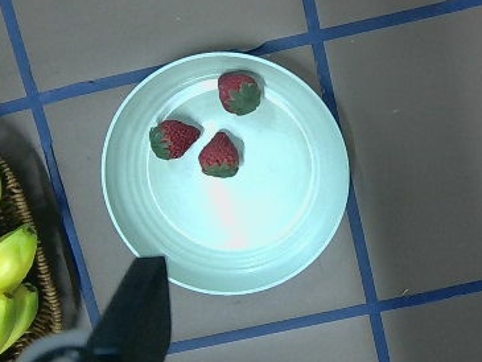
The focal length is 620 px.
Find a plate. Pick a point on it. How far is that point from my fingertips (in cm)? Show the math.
Where the fingertips would meet: at (353, 266), depth ≈ 15.9 cm
Plate: at (260, 225), depth ≈ 51.4 cm
Forward = object depth - fingertip depth = 51.4 - 15.9 = 35.5 cm
Right of the fingertips ≈ -5.1 cm
Down from the fingertips ≈ 5.1 cm
Distance = √(forward² + right² + down²) = √(35.5² + (-5.1)² + 5.1²) = 36.2 cm
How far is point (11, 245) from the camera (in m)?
0.460
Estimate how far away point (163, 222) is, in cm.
51.2
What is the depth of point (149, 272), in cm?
13.3
